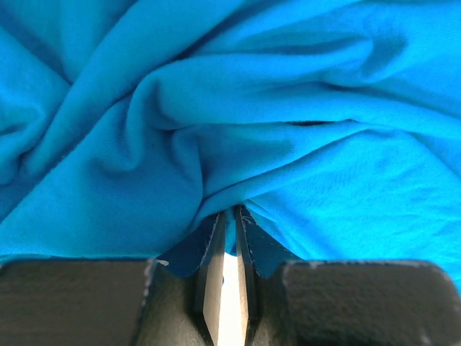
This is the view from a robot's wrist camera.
the blue cloth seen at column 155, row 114 horizontal side vs hand: left
axial distance tip to the blue cloth: 1.2 cm
